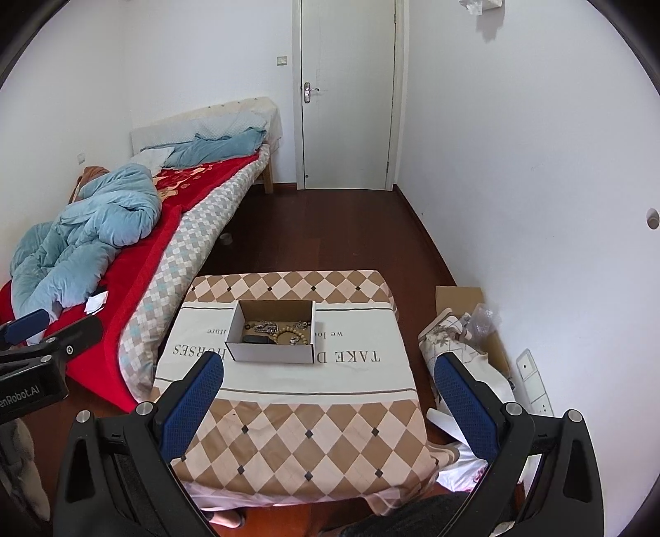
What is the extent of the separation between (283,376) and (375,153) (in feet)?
7.18

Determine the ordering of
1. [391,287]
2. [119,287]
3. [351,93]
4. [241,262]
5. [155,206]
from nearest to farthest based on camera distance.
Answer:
[119,287]
[155,206]
[391,287]
[241,262]
[351,93]

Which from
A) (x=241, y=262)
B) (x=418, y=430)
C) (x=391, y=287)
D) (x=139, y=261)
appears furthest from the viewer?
(x=241, y=262)

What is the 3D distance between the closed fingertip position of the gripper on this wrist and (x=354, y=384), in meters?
0.39

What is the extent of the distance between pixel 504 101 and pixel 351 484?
128.2 cm

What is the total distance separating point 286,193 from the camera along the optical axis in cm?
230.6

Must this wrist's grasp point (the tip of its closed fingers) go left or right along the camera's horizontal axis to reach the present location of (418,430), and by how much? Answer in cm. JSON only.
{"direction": "right", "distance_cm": 16.9}

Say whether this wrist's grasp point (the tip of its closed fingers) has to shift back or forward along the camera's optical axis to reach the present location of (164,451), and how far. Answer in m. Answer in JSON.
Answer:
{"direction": "back", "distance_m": 0.075}

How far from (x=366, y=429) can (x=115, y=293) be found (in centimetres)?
77.6

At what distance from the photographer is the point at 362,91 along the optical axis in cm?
171.2

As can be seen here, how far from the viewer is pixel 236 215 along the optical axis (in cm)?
198.5

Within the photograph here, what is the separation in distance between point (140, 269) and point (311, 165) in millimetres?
1904

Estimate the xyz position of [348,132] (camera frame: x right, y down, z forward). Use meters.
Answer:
(0.181, -1.317, 1.983)

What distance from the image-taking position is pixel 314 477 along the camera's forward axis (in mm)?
338

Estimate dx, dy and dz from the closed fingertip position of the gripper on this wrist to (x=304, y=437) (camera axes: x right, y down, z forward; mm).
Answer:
(-44, 245, 268)

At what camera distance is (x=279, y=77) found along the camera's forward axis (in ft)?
5.29

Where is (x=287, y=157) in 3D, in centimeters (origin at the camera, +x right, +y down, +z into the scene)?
(-38.0, -114.2, 214.7)

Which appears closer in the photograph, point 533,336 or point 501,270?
point 533,336

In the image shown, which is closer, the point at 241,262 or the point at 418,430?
the point at 418,430

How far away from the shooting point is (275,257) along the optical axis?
1531 mm

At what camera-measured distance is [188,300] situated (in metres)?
0.65

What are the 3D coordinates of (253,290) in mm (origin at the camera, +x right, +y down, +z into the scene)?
(-205, 25, 681)

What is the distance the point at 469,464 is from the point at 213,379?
811mm

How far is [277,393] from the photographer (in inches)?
18.21

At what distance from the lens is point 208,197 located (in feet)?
3.66

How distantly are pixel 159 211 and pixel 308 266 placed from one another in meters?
0.87

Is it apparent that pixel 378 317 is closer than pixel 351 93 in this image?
Yes
